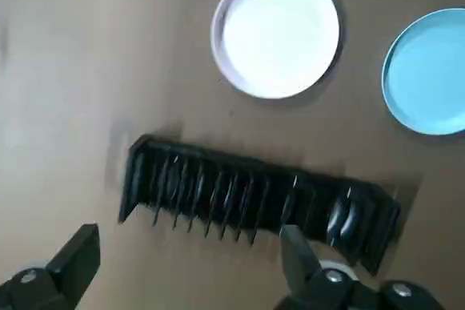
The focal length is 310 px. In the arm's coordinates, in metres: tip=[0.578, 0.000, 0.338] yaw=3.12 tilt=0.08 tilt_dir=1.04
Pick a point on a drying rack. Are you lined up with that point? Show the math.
Drying rack: pixel (257, 194)
Going straight down, the gripper lands at: (213, 114)
Offset right in the image ≈ 0.069 m
Offset up in the image ≈ -0.120 m
Image right, in the arm's axes = (cos(yaw), sin(yaw)) = (cos(3.12), sin(3.12)) = (-1.000, 0.022)
Image up, in the arm's axes = (-sin(yaw), cos(yaw)) = (-0.022, -1.000)
Move = offset right × image right + offset up × image up = 0.069 × (-1.000, 0.022) + (-0.120) × (-0.022, -1.000) = (-0.066, 0.122) m
Target = tip + move = (0.578, 0.000) + (-0.066, 0.122) = (0.512, 0.122) m
Distance to move = √((-0.066)² + 0.122²) = 0.139 m
Lined up (within 0.02 m)? 0.139 ≥ 0.02, so no
